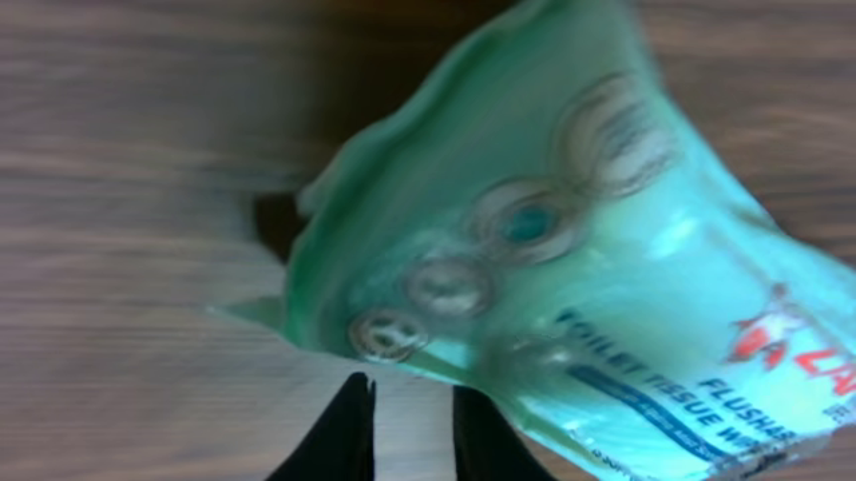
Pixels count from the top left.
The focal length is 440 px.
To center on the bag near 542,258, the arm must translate right.
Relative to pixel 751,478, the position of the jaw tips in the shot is higher.
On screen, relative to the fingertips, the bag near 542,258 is higher.
